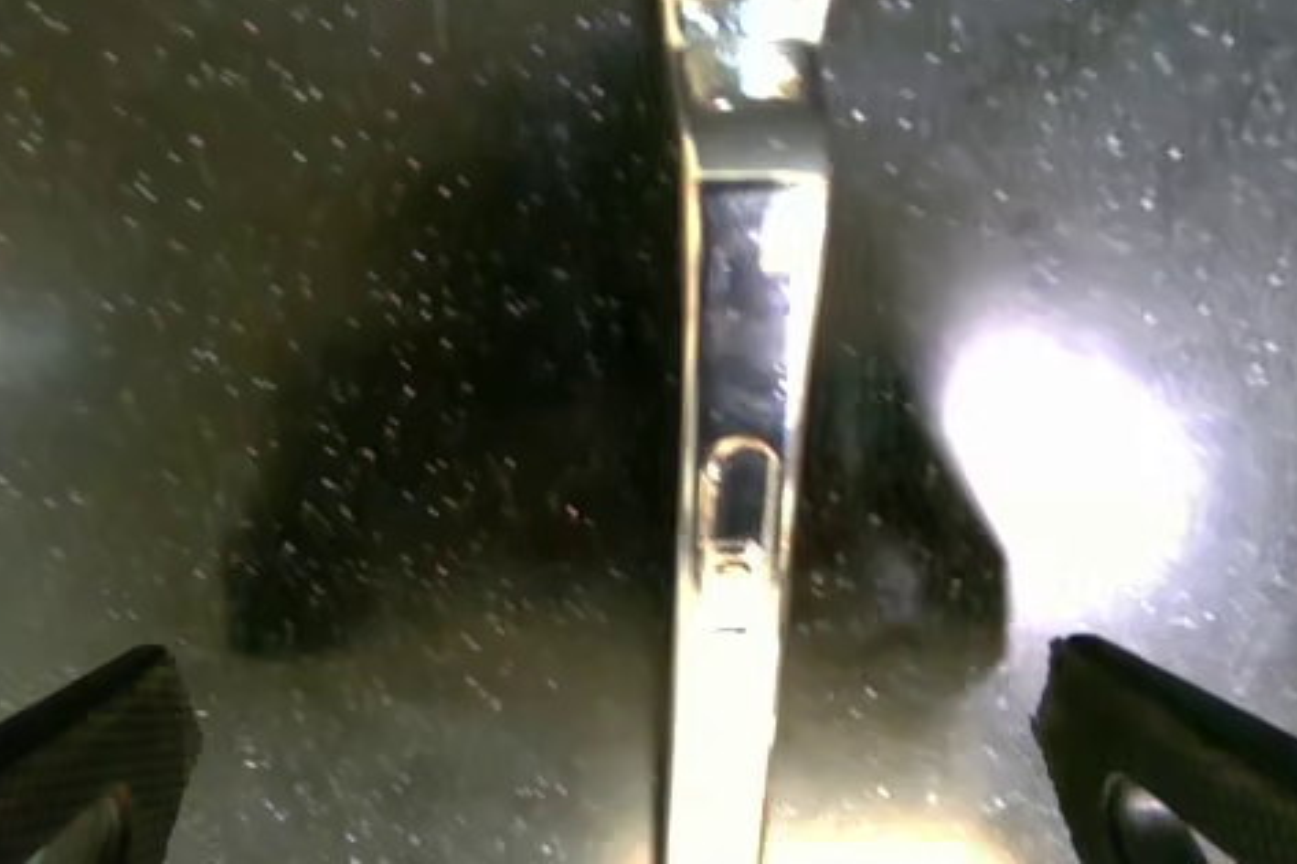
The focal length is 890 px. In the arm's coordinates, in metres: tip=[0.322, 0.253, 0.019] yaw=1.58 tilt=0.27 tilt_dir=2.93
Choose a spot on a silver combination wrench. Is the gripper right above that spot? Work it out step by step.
Silver combination wrench: pixel (730, 426)
Going straight down, the gripper lands at: (598, 649)
Offset right in the image ~ 0.014 m
Offset up in the image ~ 0.029 m
Image right, in the arm's axes = (cos(yaw), sin(yaw)) = (cos(1.58), sin(1.58)) = (-0.009, 1.000)
Image up, in the arm's axes = (-sin(yaw), cos(yaw)) = (-1.000, -0.009)
Move = offset right * image right + offset up * image up = 0.014 * (-0.009, 1.000) + 0.029 * (-1.000, -0.009) = (-0.029, 0.014) m
Goal = tip + move = (0.322, 0.253) + (-0.029, 0.014) = (0.293, 0.267) m
Length of the move = sqrt((-0.029)**2 + 0.014**2) = 0.032 m
Lined up (within 0.02 m)? 0.032 >= 0.02, so no
